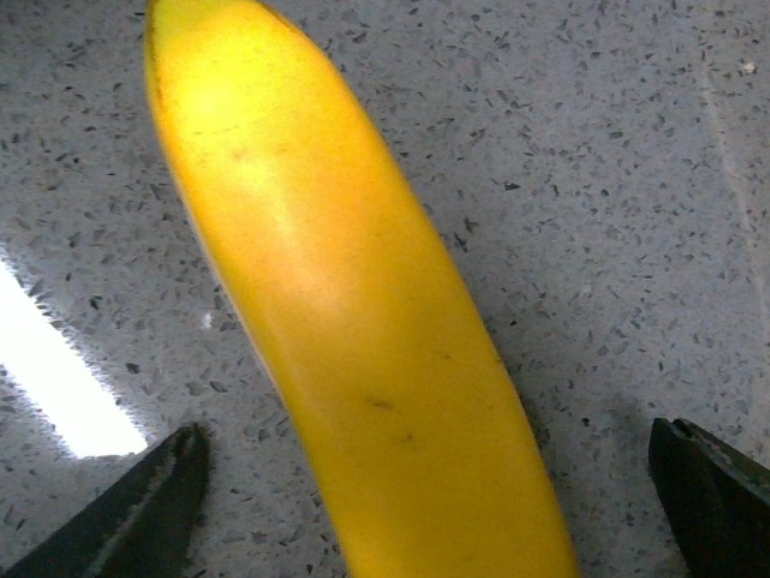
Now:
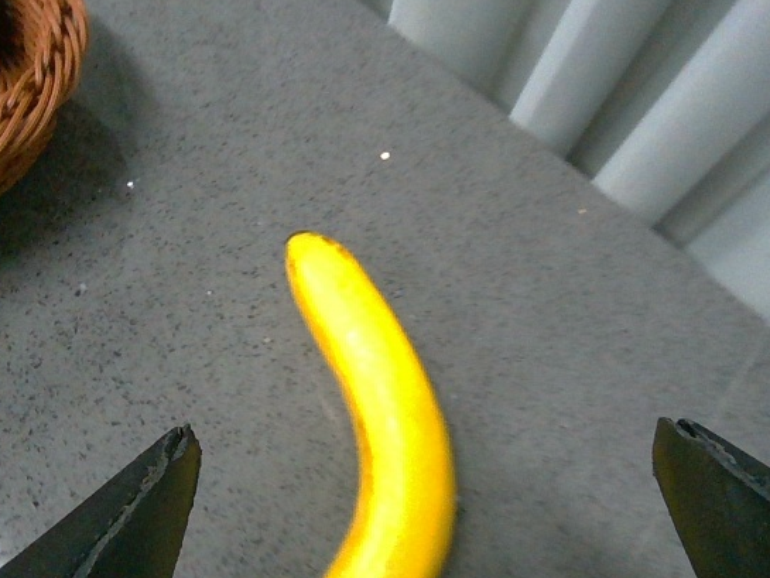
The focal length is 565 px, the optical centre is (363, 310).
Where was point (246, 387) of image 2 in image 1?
[700, 153]
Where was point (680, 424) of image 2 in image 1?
on the gripper
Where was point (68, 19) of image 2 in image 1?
out of view
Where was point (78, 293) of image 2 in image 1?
out of view
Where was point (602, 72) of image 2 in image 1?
out of view
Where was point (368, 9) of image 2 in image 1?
out of view
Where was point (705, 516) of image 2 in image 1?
on the gripper
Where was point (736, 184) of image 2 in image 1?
out of view
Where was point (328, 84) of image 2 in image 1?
out of view
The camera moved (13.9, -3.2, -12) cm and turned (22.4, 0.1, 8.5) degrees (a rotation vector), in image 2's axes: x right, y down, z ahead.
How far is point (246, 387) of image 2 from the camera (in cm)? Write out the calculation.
Same point in image 1: (700, 153)
Lens distortion: small
With the camera's turn undone = (700, 153) rotated by (-22.4, -0.1, -8.5) degrees = (674, 332)
Parallax in x = 674 - 246 = 428 px
Pixels from centre = 674 - 363 = 311 px
Depth = (focal length · move right - pixels from centre · move ahead) / parallax = (565 · 13.9 - 311 · (-12)) / 428 = (7853.5 - (-3732)) / 428 = 11585.5 / 428 = 27.1 cm
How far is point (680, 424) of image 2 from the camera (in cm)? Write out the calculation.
Same point in image 1: it moves with the camera, so can't triangulate
Estimated depth ≈ 9.6 cm
